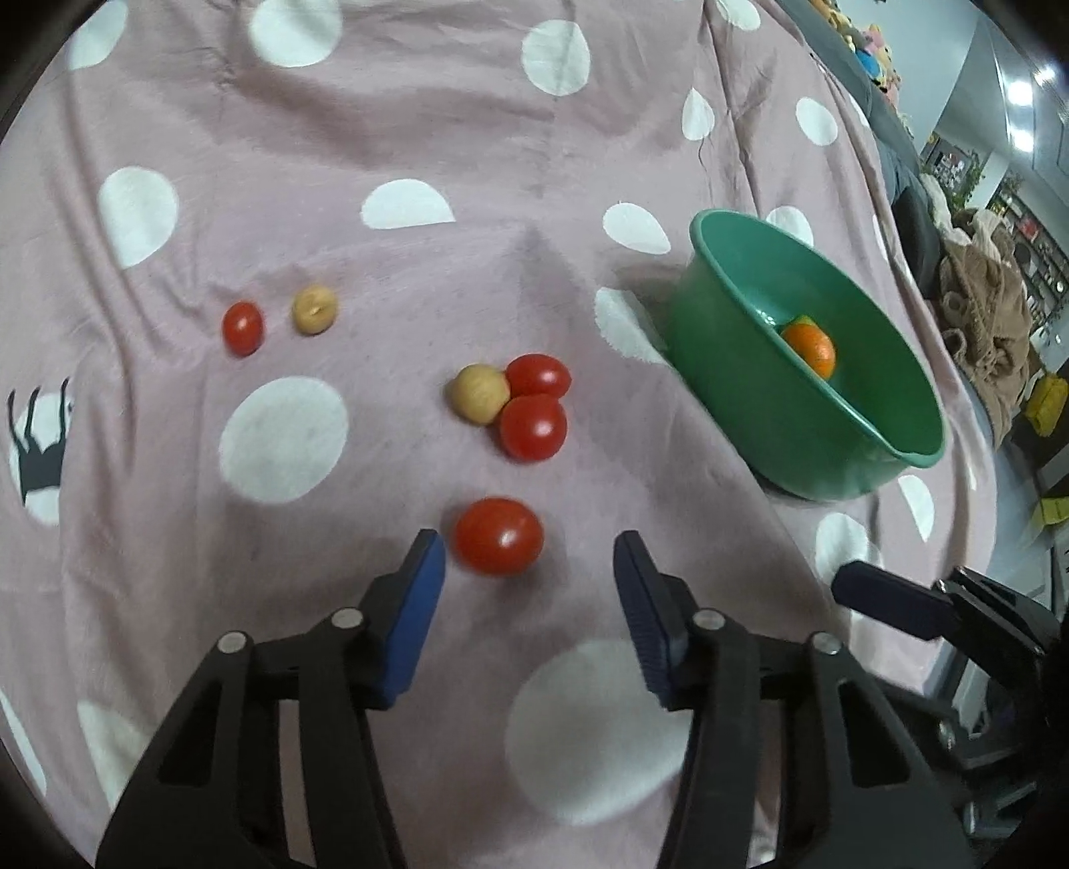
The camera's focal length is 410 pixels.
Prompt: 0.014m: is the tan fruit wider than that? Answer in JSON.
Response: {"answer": true}

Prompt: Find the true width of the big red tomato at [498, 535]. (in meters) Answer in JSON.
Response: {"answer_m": 0.032}

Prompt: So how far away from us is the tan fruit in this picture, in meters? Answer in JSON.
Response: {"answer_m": 0.173}

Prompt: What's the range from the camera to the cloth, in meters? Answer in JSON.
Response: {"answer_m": 0.218}

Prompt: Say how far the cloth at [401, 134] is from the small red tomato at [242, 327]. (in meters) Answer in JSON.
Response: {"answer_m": 0.172}

